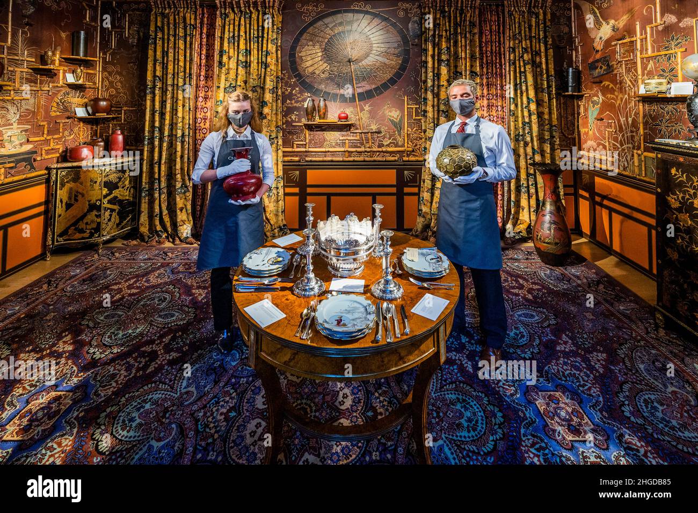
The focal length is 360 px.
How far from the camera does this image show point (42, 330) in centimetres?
287

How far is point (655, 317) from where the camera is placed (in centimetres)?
285

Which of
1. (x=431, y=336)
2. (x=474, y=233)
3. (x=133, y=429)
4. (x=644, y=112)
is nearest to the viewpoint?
(x=431, y=336)

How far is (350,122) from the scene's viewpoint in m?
5.27

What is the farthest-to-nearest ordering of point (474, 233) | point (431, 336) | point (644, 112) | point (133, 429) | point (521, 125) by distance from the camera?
point (521, 125)
point (644, 112)
point (474, 233)
point (133, 429)
point (431, 336)

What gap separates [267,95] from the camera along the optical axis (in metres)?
5.23

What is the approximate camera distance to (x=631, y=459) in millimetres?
1699

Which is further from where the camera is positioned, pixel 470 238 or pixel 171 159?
pixel 171 159

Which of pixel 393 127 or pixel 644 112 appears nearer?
pixel 644 112

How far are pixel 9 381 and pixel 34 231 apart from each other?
9.31 ft

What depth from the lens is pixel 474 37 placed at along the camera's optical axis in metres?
5.12

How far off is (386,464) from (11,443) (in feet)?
6.14

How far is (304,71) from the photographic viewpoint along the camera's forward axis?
212 inches

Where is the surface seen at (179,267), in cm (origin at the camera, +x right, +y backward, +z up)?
(-200, -427, -13)

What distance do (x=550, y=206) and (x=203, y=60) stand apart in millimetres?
5119

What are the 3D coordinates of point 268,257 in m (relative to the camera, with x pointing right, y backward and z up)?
(-0.44, -2.01, -0.01)

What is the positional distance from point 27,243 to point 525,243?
6.32 m

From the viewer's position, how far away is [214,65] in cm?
532

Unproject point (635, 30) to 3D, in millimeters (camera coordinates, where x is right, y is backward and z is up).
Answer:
(3129, -3959, 2458)

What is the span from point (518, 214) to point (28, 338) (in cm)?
576

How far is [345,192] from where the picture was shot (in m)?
5.59

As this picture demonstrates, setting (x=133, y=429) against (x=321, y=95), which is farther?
(x=321, y=95)

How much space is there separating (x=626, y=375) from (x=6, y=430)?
3.57 metres
